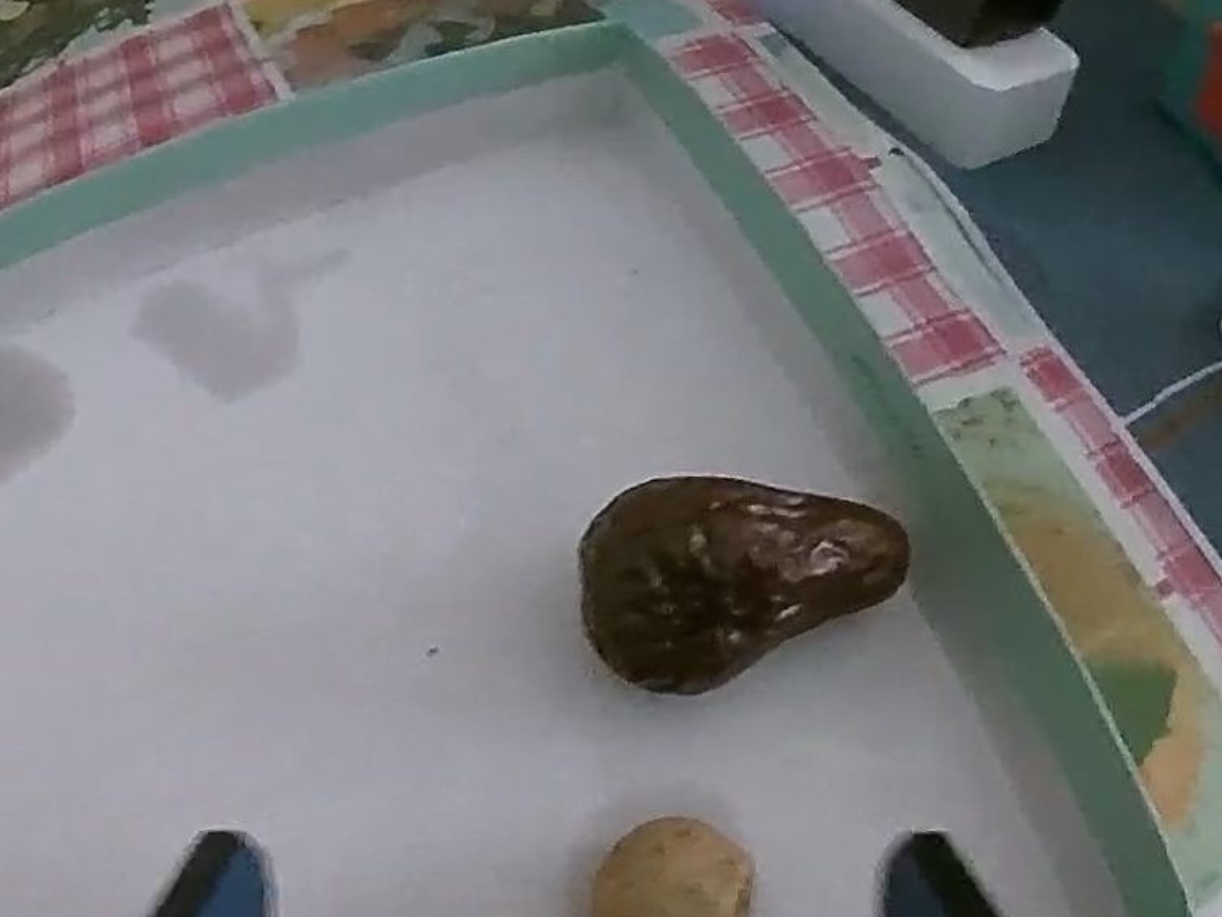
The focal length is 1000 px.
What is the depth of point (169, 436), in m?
0.191
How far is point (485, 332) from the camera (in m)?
0.200
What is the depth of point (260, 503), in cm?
18.5
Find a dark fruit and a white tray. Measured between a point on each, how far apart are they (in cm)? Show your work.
Dark fruit: pixel (702, 573), depth ≈ 14.6 cm
White tray: pixel (296, 397), depth ≈ 19.4 cm
Offset in the image plane ≈ 8.3 cm
Depth offset = 19.4 - 14.6 = 4.8 cm
Total distance = √(offset in the image plane² + depth offset²) = √(8.3² + 4.8²) = 9.6 cm
